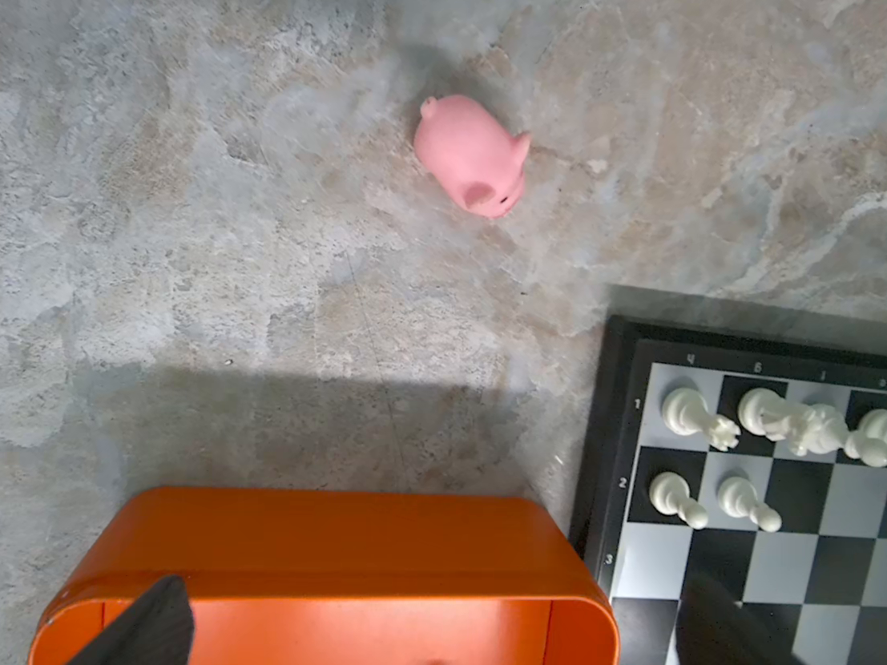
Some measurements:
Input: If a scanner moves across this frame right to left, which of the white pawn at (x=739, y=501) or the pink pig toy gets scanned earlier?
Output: The white pawn
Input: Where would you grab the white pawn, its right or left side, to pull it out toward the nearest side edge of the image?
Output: Right
